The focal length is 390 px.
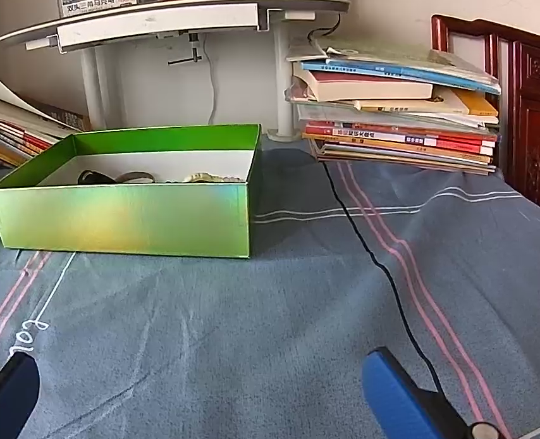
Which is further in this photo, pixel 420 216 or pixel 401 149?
pixel 401 149

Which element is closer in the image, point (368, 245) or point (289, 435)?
point (289, 435)

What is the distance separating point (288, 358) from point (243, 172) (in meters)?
0.296

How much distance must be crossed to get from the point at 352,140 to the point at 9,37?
0.506 meters

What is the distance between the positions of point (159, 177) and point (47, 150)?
0.510 feet

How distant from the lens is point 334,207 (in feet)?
1.461

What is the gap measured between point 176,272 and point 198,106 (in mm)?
485

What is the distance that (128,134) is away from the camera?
499mm

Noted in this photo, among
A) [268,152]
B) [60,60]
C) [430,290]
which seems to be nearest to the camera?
[430,290]

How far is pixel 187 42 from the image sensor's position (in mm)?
669

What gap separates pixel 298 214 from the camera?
42.9 centimetres

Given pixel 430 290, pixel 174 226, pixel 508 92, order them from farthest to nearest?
pixel 508 92
pixel 174 226
pixel 430 290

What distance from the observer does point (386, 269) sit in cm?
32.7

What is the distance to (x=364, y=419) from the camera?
0.662 feet

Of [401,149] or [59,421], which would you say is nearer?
[59,421]

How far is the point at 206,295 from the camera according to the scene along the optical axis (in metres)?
0.305

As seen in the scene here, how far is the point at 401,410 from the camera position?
0.084 metres

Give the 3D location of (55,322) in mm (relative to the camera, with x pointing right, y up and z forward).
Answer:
(-165, -80, 262)

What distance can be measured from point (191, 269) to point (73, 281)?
108mm

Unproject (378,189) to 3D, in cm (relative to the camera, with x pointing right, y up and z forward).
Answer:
(13.9, 3.9, 48.4)

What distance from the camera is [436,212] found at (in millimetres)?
420

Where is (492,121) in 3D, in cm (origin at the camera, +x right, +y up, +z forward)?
(33.8, 14.7, 50.1)

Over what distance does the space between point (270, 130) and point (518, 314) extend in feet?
1.863
